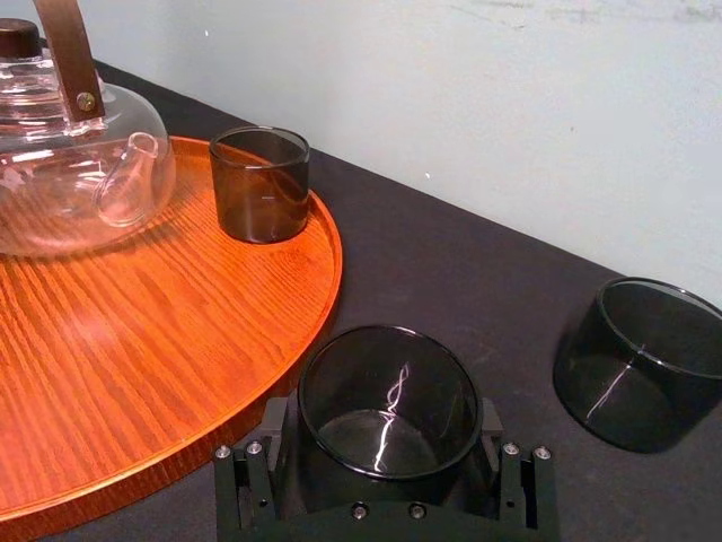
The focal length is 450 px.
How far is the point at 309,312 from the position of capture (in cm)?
26.8

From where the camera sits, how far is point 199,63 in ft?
1.72

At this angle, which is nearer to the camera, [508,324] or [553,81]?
[508,324]

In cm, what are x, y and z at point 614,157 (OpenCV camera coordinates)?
(18.5, -8.9, 32.5)

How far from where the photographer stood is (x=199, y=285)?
0.28 meters

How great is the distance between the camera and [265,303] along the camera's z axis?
0.888 ft

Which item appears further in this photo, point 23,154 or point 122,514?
point 23,154

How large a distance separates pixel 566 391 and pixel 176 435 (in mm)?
194

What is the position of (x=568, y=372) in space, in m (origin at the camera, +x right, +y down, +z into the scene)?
(0.107, 0.049, 0.232)

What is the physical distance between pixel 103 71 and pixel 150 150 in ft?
1.64

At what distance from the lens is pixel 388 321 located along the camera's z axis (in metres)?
0.28

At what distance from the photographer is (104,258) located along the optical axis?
288mm

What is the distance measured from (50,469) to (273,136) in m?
0.24

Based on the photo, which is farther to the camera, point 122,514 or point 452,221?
point 452,221

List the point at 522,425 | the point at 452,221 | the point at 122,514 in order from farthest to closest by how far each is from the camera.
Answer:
the point at 452,221, the point at 522,425, the point at 122,514

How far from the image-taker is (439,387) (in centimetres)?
18.5

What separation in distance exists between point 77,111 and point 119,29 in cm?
44.8

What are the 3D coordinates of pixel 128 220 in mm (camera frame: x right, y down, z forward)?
(-145, -35, 271)

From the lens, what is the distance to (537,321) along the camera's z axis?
0.29 metres

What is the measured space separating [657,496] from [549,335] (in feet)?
0.34

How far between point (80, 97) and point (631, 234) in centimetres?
38.0

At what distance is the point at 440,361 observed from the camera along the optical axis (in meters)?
0.18

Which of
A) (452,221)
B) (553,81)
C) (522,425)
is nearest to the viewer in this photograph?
(522,425)
